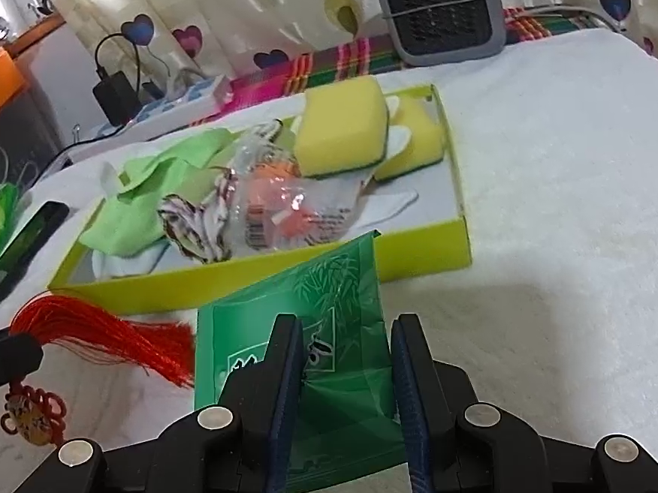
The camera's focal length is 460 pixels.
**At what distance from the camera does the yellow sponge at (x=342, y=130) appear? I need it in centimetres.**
Somewhere near 24.8 centimetres.

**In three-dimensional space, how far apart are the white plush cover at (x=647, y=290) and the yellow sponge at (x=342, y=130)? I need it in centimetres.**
About 17.8 centimetres, straight-line.

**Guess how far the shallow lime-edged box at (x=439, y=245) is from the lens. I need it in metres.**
The shallow lime-edged box at (x=439, y=245) sits about 0.219 metres away.

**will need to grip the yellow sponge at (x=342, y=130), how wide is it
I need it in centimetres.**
About 5.4 centimetres.

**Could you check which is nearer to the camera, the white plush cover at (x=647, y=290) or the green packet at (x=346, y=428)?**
Going with the green packet.

